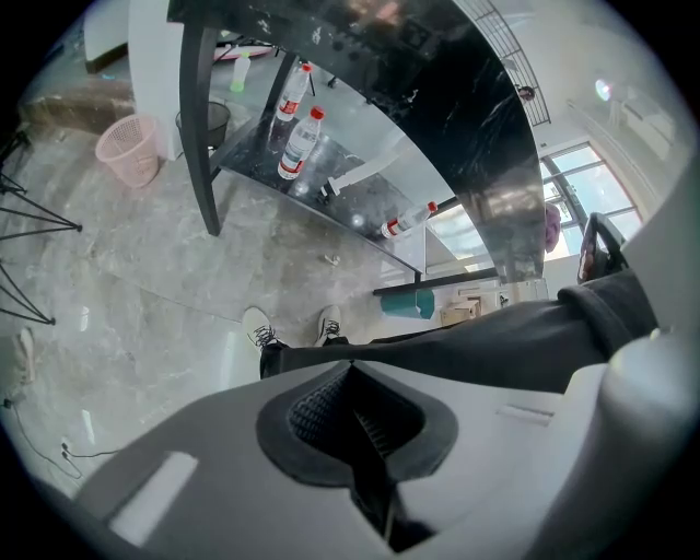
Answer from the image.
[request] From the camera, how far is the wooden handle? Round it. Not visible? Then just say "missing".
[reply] missing
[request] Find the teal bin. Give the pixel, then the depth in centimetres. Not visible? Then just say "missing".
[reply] [406, 304], 89cm
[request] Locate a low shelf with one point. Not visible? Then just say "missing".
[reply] [361, 207]
